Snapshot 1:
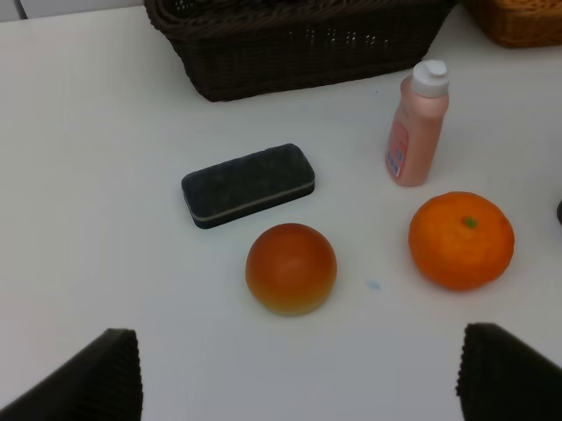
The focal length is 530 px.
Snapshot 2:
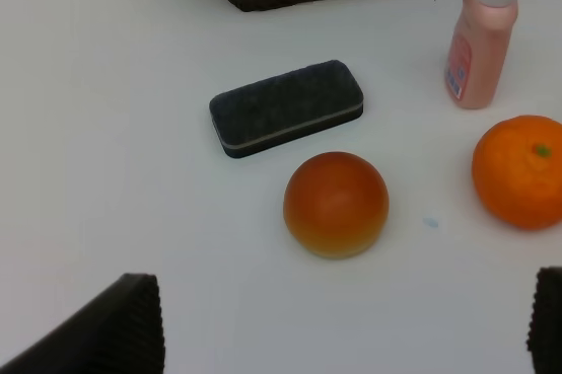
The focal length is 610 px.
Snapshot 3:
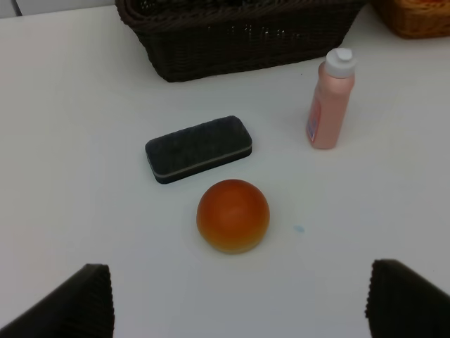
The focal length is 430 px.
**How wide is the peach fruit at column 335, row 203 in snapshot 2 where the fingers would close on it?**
6.0 centimetres.

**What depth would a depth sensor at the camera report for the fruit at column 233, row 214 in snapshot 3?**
37.7 centimetres.

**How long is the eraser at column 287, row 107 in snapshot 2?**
10.4 centimetres.

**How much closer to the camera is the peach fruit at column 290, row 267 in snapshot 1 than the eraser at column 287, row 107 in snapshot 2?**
8.1 centimetres.

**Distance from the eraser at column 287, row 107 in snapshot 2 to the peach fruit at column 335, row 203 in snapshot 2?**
10.4 centimetres.

